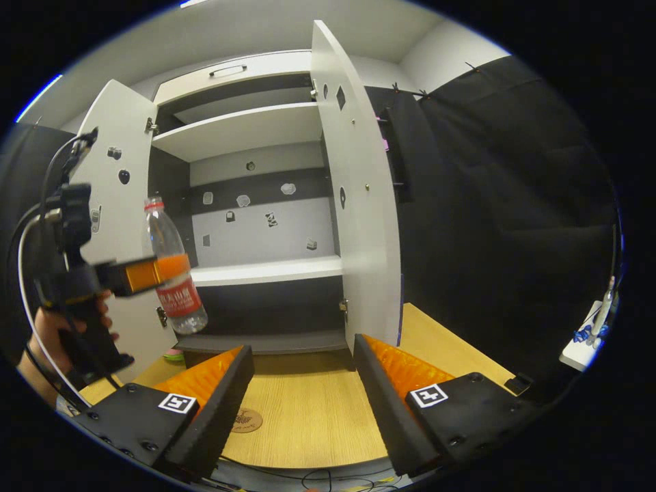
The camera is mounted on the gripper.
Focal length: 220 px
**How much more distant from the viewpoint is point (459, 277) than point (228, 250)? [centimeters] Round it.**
30

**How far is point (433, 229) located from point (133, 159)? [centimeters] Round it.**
125

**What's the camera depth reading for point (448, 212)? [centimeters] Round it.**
104

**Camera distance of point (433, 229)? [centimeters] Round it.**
105

